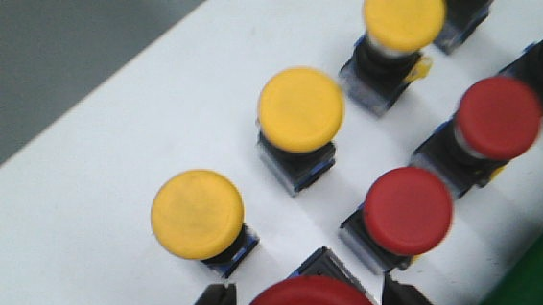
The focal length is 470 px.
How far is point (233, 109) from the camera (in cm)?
28.7
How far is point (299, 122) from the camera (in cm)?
20.6
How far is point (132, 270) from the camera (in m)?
0.26
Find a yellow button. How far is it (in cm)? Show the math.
Location: (197, 208)
Edge pixels: (151, 214), (243, 214)
Size in the image = 243 - 151 = 92 px
Physical size ≈ 3.8 cm
Depth = focal length * physical size / size in the image = 470 * 3.8 / 92 = 19.4 cm
